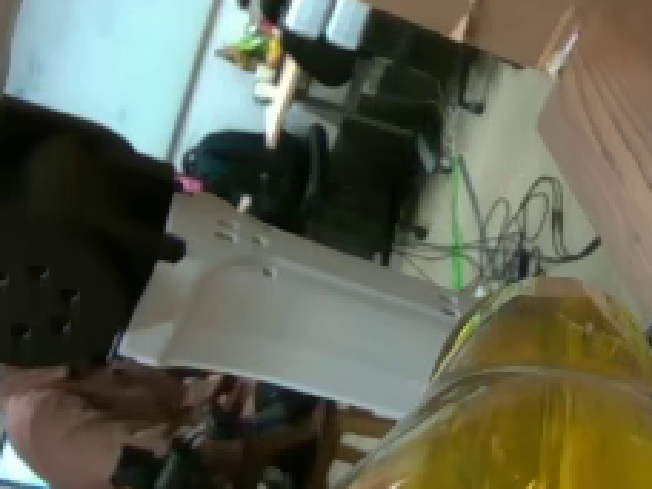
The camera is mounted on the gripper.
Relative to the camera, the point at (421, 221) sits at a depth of 3610 mm.
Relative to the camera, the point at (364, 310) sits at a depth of 410 mm.
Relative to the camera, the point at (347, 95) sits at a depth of 3630 mm.
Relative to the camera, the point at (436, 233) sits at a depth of 3396 mm.
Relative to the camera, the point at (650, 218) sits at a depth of 697 mm.
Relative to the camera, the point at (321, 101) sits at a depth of 3702 mm.
